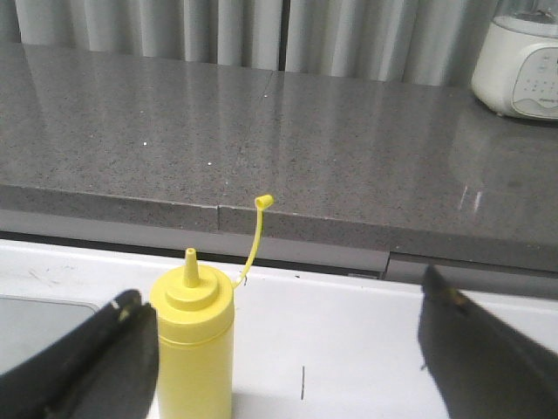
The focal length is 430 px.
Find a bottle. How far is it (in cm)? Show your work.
Pixel: (193, 297)
Edges: (150, 294), (234, 310)
Apparent size = sqrt((234 - 150)**2 + (310 - 294)**2) = 86 px
Physical size ~ 6.0 cm
Distance = focal length * physical size / apparent size = 430 * 6.0 / 86 = 30.0 cm
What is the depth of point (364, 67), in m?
1.068
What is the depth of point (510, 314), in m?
0.536
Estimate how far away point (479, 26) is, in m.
0.993
